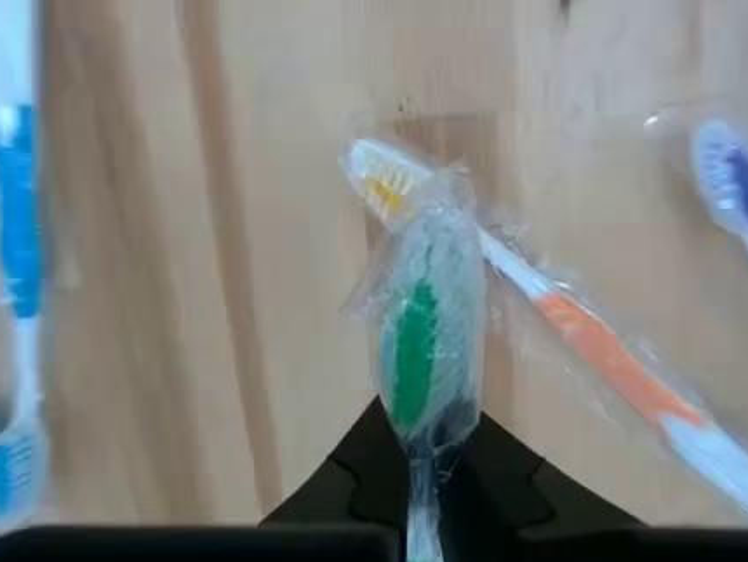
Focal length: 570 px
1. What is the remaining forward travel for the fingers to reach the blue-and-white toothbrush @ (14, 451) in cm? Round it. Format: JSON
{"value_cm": 5}
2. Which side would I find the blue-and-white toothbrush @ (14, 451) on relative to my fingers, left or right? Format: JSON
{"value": "left"}
